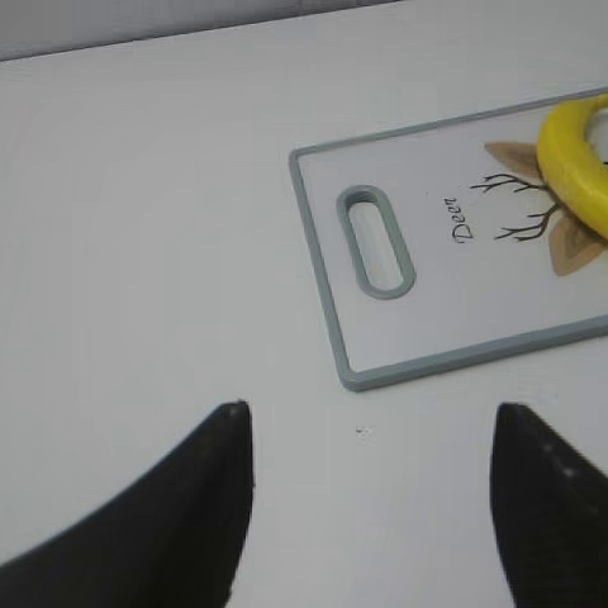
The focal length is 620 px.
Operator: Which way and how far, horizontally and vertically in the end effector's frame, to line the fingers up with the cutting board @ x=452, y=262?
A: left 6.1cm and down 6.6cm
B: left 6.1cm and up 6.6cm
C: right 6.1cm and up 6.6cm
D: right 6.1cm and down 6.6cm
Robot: D: right 6.1cm and down 6.6cm
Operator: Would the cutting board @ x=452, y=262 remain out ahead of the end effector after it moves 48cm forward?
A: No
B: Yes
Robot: A: No
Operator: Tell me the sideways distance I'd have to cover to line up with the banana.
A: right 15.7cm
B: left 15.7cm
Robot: A: right 15.7cm
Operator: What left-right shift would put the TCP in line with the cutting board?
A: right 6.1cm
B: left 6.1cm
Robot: A: right 6.1cm
